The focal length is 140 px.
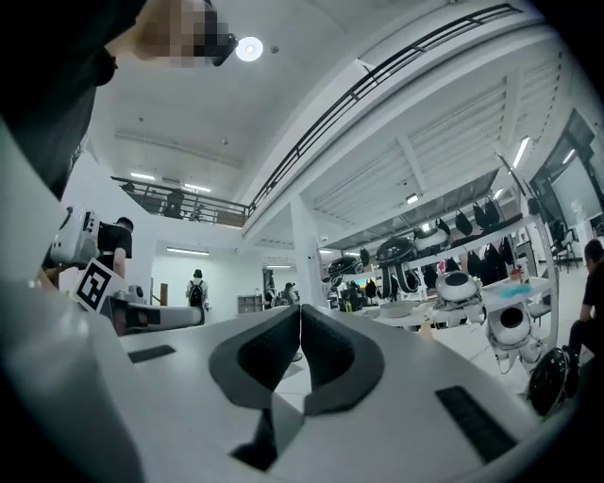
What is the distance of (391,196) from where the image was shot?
2619 millimetres

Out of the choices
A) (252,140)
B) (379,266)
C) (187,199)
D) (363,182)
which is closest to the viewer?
(379,266)

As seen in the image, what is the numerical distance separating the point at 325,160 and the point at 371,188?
1.22m

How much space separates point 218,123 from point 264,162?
1.97 m

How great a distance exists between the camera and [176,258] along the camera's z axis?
134.62 inches

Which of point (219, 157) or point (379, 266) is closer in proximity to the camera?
point (379, 266)

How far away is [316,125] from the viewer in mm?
2142

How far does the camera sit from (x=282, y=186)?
218.2cm

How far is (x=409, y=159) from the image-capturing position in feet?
4.89

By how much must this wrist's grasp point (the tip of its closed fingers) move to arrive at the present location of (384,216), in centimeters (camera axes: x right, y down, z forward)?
(70.1, -21.8, 99.6)

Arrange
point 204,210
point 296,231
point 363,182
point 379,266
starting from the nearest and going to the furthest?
point 379,266 → point 296,231 → point 363,182 → point 204,210

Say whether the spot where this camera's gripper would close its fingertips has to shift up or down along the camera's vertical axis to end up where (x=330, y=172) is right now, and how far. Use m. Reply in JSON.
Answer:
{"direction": "up", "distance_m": 0.828}

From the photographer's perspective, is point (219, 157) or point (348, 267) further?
point (219, 157)

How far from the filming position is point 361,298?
164.5cm

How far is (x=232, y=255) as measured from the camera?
4.60 m

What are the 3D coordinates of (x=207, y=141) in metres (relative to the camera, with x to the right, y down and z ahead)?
(-3.188, -3.191, 3.737)

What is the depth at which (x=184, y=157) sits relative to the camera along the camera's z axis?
3.94 meters

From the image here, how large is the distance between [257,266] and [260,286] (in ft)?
2.39

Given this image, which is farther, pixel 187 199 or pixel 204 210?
pixel 204 210

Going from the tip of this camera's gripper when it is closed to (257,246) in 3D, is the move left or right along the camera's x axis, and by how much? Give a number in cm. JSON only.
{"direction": "left", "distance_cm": 133.5}

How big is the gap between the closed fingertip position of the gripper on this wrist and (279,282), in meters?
6.61

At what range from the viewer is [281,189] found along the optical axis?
2.23m

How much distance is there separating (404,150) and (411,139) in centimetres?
29.3

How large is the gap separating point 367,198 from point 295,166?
5.235 feet

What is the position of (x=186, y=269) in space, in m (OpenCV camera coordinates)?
(-3.436, 0.989, 3.499)

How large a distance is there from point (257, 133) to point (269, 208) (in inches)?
122.05

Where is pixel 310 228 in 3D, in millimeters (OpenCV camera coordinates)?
(111, -94, 1817)
